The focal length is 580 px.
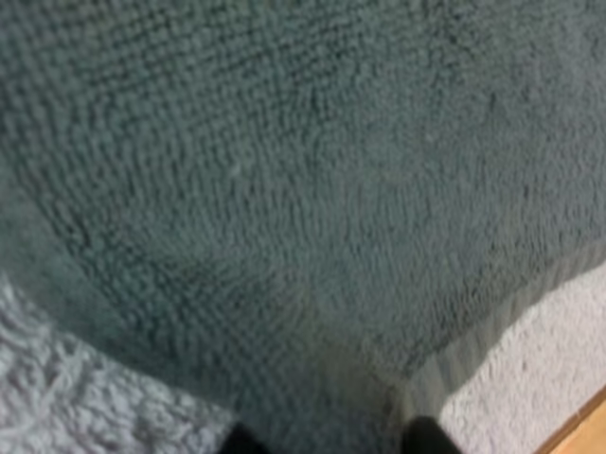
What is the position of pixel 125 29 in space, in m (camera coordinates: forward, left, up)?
(0.107, 0.035, 0.038)

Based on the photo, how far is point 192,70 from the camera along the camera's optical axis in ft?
0.379

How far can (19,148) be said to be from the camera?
0.100 metres

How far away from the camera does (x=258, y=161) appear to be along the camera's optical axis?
0.124 meters

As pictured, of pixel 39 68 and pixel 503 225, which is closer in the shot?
pixel 39 68

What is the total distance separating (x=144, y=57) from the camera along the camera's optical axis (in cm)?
11.0

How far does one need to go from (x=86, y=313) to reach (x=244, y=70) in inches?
2.28

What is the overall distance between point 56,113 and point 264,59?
0.043 meters

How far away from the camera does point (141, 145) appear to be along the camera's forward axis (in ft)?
0.364

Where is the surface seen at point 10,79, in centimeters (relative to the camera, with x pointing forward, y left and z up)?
(9.9, 5.2, 2.7)

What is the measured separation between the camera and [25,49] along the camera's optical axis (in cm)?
10.0

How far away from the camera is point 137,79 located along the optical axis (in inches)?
4.32

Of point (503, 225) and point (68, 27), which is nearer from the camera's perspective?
point (68, 27)

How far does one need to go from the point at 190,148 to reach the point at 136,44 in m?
0.021

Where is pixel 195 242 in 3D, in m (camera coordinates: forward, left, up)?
(0.119, 0.025, -0.001)

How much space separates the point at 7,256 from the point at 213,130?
0.147ft

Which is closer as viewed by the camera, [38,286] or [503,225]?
[38,286]

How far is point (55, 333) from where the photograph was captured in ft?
0.348

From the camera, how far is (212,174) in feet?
0.392

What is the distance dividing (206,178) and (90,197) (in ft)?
0.076
